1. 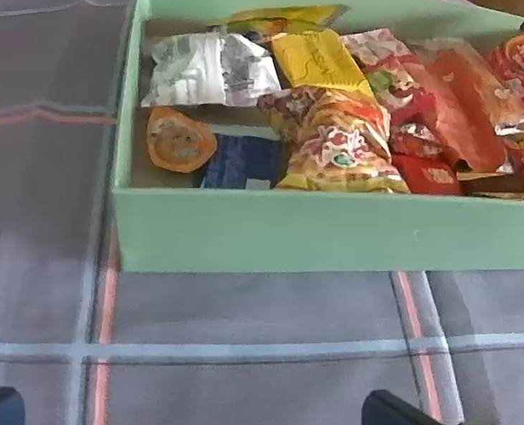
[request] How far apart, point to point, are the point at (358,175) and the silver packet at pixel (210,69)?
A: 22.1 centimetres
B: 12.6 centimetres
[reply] B: 12.6 centimetres
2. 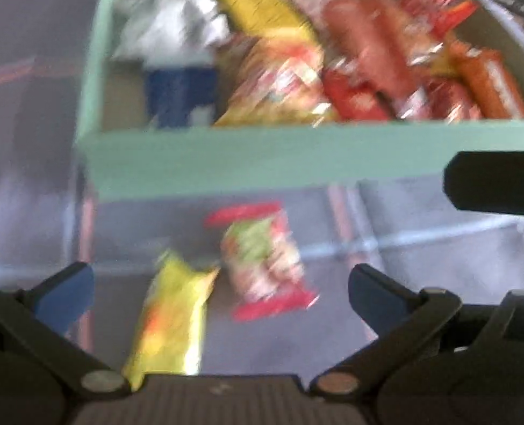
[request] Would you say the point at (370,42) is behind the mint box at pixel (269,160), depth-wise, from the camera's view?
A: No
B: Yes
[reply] B: Yes
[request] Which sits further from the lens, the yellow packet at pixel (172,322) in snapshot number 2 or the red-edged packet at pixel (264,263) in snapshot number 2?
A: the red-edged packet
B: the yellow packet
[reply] A: the red-edged packet
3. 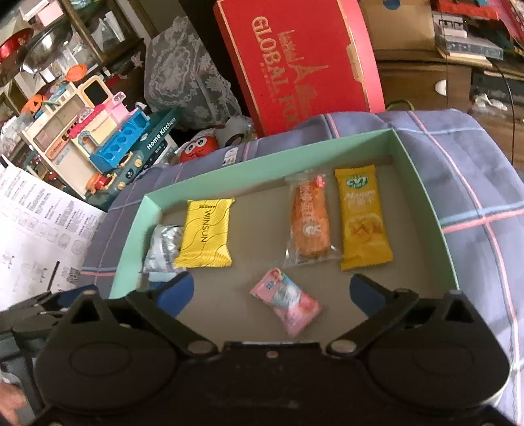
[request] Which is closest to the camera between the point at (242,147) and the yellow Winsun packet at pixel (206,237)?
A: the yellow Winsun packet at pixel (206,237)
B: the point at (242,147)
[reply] A: the yellow Winsun packet at pixel (206,237)
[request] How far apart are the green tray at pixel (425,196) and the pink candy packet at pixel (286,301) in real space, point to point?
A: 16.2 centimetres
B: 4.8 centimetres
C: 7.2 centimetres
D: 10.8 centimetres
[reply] A: 16.2 centimetres
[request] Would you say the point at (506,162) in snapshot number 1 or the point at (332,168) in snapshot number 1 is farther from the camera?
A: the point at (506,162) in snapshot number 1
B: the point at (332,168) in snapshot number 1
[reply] A: the point at (506,162) in snapshot number 1
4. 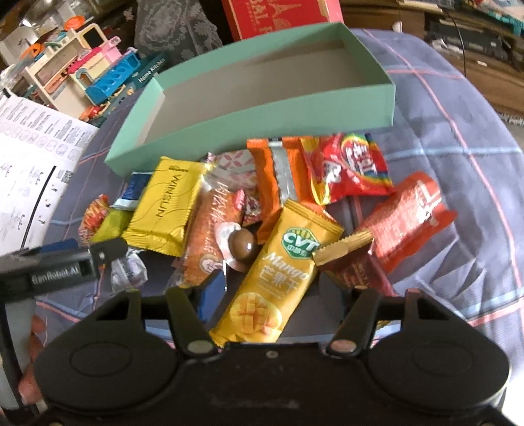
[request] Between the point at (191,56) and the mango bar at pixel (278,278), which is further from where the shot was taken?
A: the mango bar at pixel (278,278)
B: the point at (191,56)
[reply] B: the point at (191,56)
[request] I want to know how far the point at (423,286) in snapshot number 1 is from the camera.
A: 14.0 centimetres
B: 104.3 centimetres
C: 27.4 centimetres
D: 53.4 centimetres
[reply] C: 27.4 centimetres
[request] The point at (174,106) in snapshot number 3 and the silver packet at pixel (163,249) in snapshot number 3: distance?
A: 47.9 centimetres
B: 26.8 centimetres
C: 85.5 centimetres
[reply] C: 85.5 centimetres
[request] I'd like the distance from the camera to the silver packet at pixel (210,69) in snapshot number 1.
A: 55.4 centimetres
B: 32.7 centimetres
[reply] B: 32.7 centimetres
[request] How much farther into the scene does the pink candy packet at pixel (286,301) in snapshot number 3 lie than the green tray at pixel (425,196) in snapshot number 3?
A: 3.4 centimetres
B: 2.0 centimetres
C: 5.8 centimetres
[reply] A: 3.4 centimetres
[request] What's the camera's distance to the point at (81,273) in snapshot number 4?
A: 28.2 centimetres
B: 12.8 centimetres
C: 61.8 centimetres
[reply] B: 12.8 centimetres
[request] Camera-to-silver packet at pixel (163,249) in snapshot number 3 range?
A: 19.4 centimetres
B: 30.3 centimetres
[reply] B: 30.3 centimetres
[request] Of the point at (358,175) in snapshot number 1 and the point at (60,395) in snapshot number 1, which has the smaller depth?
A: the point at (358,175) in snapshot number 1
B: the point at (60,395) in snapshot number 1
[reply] B: the point at (60,395) in snapshot number 1
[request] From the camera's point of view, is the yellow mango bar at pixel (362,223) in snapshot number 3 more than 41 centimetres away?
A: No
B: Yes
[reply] A: No
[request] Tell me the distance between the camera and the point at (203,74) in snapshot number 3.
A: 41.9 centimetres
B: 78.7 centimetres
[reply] B: 78.7 centimetres
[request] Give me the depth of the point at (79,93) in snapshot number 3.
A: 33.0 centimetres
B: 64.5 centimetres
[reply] B: 64.5 centimetres
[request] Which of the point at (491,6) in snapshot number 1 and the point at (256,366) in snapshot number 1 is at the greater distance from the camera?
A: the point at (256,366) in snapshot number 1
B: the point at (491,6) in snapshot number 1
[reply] B: the point at (491,6) in snapshot number 1
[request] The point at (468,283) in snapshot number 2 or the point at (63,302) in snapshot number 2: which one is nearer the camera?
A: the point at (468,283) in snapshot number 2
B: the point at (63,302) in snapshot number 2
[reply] B: the point at (63,302) in snapshot number 2
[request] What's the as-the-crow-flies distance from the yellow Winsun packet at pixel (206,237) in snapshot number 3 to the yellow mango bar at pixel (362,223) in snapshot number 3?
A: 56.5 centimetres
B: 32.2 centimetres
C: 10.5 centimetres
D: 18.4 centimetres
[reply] D: 18.4 centimetres
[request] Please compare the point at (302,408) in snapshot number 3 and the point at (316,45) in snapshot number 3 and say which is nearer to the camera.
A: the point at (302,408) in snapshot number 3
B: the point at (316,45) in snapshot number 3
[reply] A: the point at (302,408) in snapshot number 3
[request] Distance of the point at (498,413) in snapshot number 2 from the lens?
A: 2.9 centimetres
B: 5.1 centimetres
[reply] B: 5.1 centimetres
